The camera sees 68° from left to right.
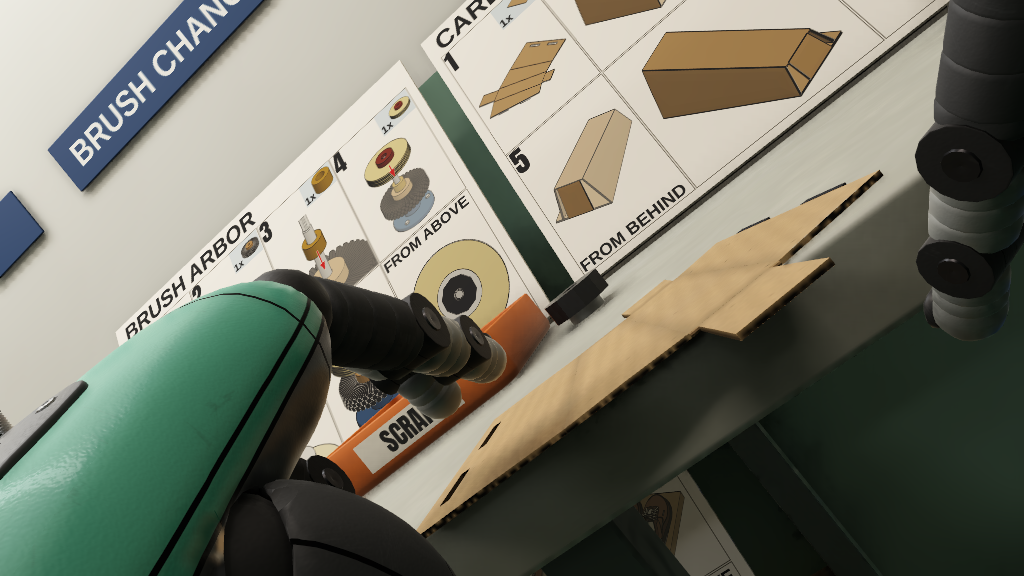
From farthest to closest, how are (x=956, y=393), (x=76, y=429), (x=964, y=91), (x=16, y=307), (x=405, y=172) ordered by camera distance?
(x=16, y=307) > (x=956, y=393) > (x=405, y=172) > (x=964, y=91) > (x=76, y=429)

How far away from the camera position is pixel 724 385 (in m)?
0.203

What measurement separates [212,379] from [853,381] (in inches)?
28.34

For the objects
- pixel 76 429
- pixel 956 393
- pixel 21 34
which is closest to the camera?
pixel 76 429

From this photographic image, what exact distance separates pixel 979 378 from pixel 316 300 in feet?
2.393

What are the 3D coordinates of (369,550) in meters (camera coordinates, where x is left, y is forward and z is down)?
(0.018, 0.098, 0.034)

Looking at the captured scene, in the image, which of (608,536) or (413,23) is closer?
(608,536)

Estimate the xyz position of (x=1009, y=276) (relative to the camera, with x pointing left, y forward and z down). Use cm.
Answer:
(-9.6, 14.8, -0.2)

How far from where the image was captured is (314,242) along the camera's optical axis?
694 millimetres

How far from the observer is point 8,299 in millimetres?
891

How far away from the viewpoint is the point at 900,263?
189mm

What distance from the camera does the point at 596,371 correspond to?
24.2cm

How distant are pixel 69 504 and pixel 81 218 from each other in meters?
0.895

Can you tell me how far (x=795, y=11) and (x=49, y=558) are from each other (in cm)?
56.2

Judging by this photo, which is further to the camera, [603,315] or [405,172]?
[405,172]

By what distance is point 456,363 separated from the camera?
19.6 centimetres

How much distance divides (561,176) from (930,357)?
0.395 metres

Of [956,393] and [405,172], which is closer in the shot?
[405,172]

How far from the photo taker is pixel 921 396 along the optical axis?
710 millimetres

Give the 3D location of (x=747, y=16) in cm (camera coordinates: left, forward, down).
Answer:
(-16.9, 54.8, -19.5)

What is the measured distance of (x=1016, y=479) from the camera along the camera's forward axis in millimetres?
706

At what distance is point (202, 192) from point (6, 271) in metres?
0.272

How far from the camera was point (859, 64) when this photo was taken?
1.640 feet
